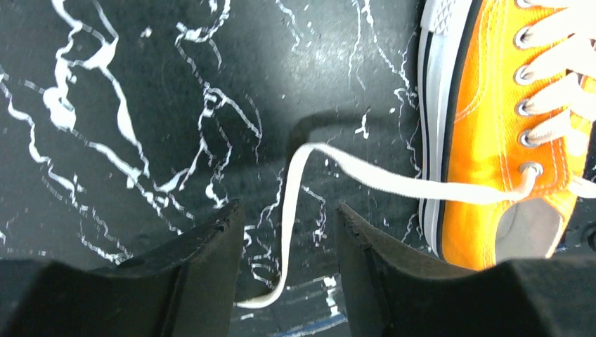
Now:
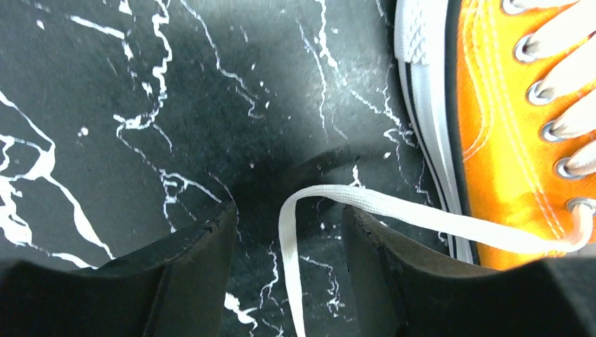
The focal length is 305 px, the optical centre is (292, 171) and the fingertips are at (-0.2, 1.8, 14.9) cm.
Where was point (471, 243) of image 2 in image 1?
[441, 202]
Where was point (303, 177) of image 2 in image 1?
[322, 116]
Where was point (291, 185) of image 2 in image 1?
[311, 120]
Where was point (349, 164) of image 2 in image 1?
[361, 112]
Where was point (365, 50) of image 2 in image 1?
[398, 14]
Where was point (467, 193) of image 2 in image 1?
[450, 150]
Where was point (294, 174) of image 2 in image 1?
[315, 111]
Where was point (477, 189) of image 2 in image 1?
[458, 148]
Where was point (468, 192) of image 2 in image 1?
[451, 149]
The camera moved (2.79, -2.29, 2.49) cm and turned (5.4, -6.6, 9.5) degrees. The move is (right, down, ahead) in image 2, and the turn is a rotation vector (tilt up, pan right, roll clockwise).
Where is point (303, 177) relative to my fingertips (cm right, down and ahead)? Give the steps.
Match in image 1: (322, 116)
Lens distortion: small
Without the rotation = (322, 116) rotated by (-5.4, 6.6, -9.5) degrees = (350, 137)
Disparity in x = 350 − 303 = 47 px
Pixels from centre = 350 − 292 = 58 px
Depth = (focal length × move right − pixels from centre × move ahead) / disparity = (305 × 2.79 − 58 × 2.49) / 47 = (850.95 − 144.42) / 47 = 706.53 / 47 = 15.0 cm
Right of the camera = (x − centre x) × depth / focal length = (303 − 292) × 15.0 / 305 = 0.5 cm
Down from the camera = (y − centre y) × depth / focal length = (177 − 171) × 15.0 / 305 = 0.3 cm
Offset = (right, down, depth) − fingertips = (0.5, 0.3, 15.0) − (-0.2, 1.8, 14.9) = (0.7, -1.5, 0.1) cm
If I closed now, would that point be between the fingertips? maybe
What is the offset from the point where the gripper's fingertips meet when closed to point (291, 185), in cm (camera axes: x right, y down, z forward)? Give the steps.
Match in image 1: (311, 120)
Lens distortion: small
Without the rotation = (311, 120) rotated by (-5.4, 6.6, -9.5) degrees = (340, 143)
Disparity in x = 340 − 291 = 49 px
Pixels from centre = 340 − 292 = 48 px
Depth = (focal length × move right − pixels from centre × move ahead) / disparity = (305 × 2.79 − 48 × 2.49) / 49 = (850.95 − 119.52) / 49 = 731.43 / 49 = 14.9 cm
Right of the camera = (x − centre x) × depth / focal length = (291 − 292) × 14.9 / 305 = 0.0 cm
Down from the camera = (y − centre y) × depth / focal length = (185 − 171) × 14.9 / 305 = 0.7 cm
Offset = (right, down, depth) − fingertips = (0.0, 0.7, 14.9) − (-0.2, 1.8, 14.9) = (0.2, -1.1, 0.0) cm
If I closed now, would that point be between the fingertips? maybe
